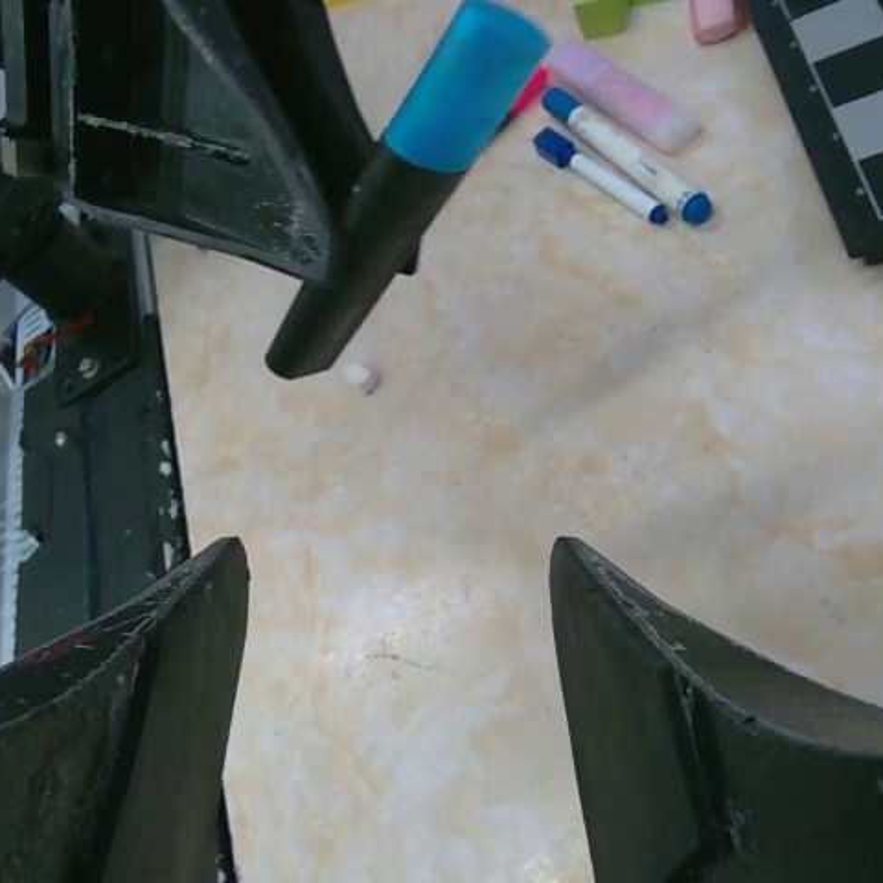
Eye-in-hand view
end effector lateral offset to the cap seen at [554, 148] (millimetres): 79 right
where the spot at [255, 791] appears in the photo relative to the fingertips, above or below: below
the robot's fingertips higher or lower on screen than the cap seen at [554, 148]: lower
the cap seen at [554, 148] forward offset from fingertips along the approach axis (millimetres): 331
